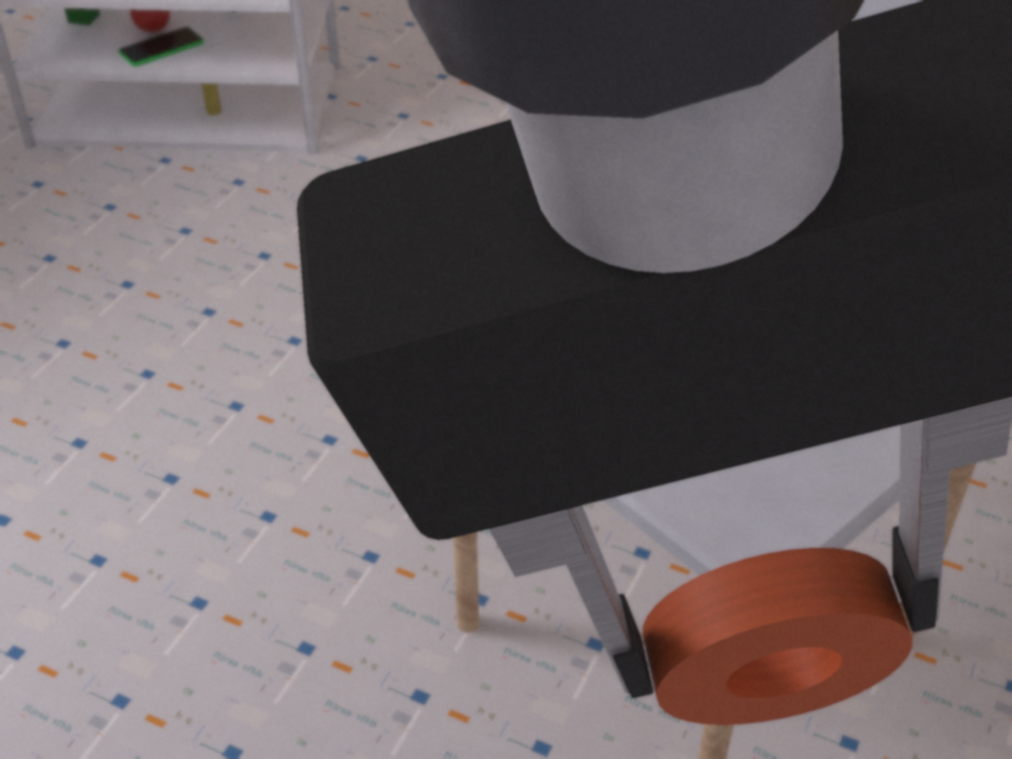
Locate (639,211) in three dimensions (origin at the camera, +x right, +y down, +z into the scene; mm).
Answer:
(18, -23, 179)

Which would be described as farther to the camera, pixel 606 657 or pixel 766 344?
pixel 606 657

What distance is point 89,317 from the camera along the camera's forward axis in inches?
81.51

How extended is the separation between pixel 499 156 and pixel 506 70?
0.201ft

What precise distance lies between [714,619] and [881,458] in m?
0.932

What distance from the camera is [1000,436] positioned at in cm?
27.0

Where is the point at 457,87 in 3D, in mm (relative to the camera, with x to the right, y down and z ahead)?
(-96, -573, 2572)

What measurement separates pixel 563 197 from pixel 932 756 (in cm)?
148.0

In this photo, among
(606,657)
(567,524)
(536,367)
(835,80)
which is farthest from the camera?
(606,657)

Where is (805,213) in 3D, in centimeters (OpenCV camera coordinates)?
(4.3, -2.4, 18.8)

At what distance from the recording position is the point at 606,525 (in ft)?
5.772

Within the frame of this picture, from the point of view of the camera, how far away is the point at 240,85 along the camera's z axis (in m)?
2.554

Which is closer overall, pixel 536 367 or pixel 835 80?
pixel 835 80

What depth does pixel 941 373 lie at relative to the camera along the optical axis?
0.732 feet

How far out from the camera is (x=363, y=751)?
1.513m

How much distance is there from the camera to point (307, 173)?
2.359 m

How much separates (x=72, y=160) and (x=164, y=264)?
37.8cm

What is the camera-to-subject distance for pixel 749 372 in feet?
0.703

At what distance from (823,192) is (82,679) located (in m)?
1.551

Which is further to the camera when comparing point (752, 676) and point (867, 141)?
point (752, 676)

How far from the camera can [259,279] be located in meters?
2.140

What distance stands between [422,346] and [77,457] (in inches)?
69.30

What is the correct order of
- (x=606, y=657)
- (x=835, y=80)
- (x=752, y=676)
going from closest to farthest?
(x=835, y=80) < (x=752, y=676) < (x=606, y=657)
